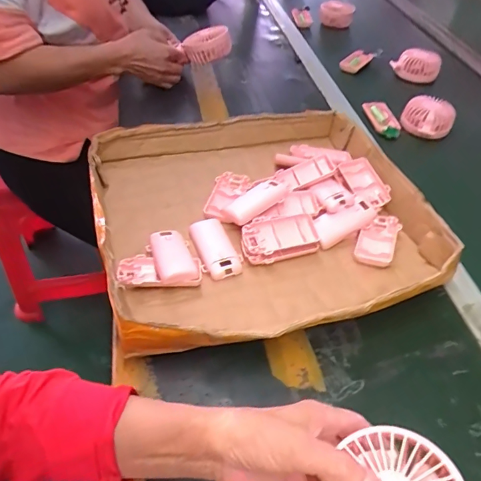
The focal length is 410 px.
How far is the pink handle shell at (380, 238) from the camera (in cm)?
54.7
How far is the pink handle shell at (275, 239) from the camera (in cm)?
52.8
